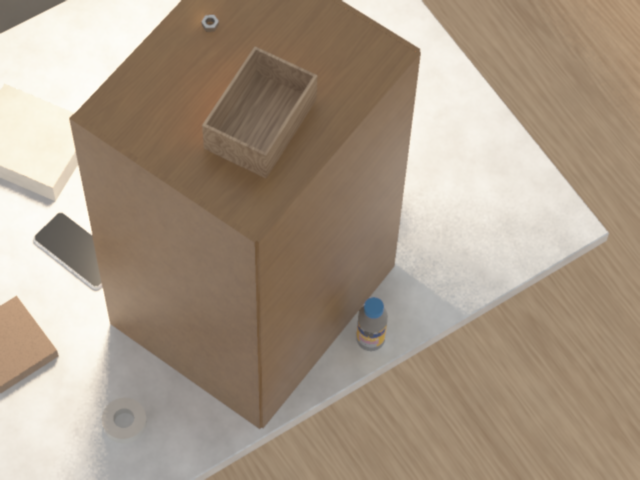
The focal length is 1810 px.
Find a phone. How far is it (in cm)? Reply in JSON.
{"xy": [70, 247], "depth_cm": 290.4}
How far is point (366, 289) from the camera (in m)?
2.83
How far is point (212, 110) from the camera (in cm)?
224.6
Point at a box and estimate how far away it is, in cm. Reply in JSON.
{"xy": [35, 143], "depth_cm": 294.8}
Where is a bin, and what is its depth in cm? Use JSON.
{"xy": [260, 112], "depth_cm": 230.8}
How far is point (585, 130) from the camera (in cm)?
381.7
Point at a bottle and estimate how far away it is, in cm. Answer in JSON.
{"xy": [372, 325], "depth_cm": 276.2}
